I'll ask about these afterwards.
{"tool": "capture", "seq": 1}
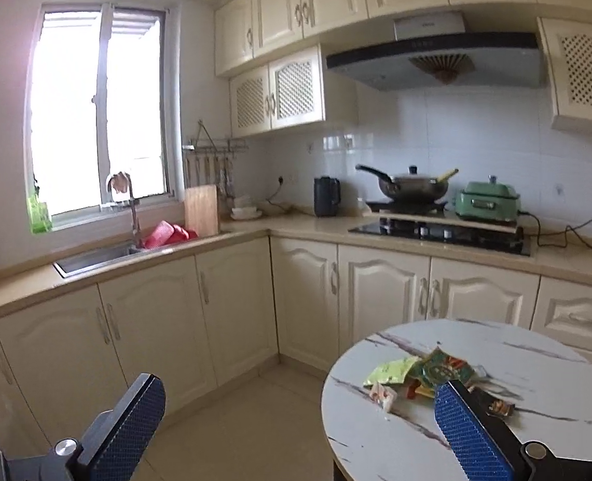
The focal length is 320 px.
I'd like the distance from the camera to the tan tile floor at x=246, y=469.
approx. 103 centimetres
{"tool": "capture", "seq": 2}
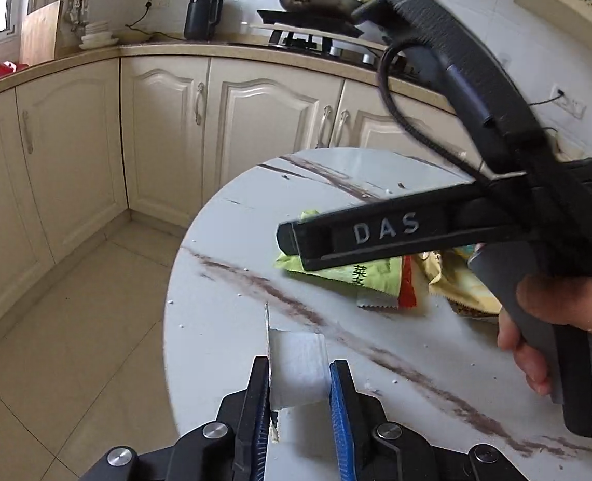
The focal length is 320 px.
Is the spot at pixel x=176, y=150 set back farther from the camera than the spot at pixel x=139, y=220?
no
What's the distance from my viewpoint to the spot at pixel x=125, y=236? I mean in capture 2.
approx. 134 centimetres
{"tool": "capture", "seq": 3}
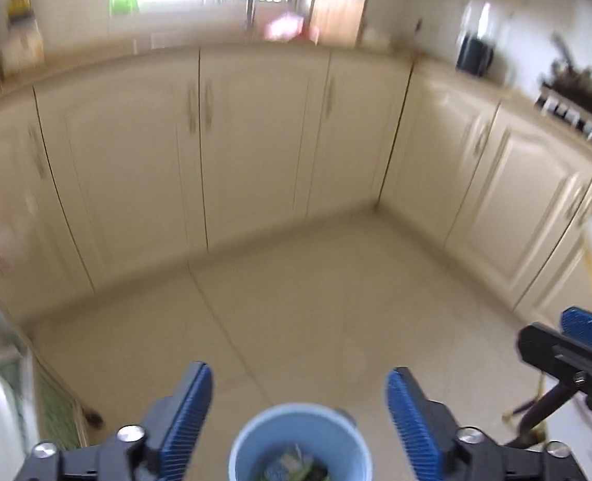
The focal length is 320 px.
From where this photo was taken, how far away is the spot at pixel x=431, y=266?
approx. 145 centimetres
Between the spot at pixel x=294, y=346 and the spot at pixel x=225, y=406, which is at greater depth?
the spot at pixel x=294, y=346
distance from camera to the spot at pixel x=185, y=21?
approx. 111 centimetres
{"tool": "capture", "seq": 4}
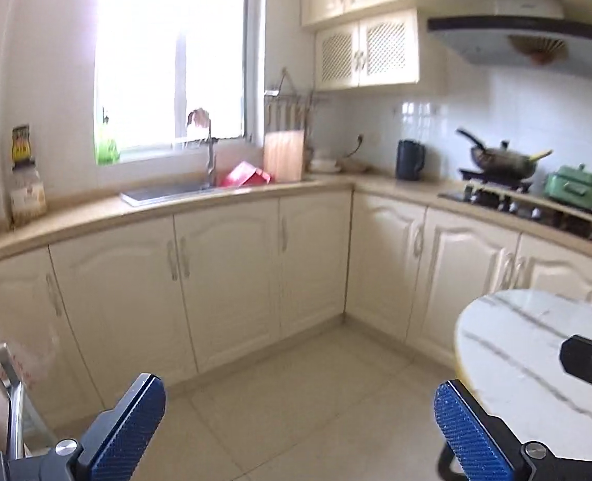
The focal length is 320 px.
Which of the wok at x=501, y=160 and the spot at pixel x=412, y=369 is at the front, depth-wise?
the wok at x=501, y=160
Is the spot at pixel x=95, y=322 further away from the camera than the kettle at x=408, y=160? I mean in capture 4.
no
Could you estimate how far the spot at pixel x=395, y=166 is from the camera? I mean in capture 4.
approx. 206 centimetres
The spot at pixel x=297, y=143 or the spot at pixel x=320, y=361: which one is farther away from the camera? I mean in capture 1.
the spot at pixel x=297, y=143
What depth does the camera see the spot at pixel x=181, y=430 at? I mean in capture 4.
approx. 113 centimetres
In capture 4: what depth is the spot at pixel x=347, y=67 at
approx. 183 centimetres
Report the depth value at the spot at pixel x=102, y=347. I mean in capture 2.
approx. 89 centimetres
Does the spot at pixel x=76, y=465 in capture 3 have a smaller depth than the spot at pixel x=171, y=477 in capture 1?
yes
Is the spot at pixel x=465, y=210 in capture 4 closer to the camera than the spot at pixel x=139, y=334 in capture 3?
no
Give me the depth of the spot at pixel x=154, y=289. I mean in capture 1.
approx. 126 centimetres
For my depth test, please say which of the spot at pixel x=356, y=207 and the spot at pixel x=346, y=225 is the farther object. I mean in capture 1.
the spot at pixel x=356, y=207
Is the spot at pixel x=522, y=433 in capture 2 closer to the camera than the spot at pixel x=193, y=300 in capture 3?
yes
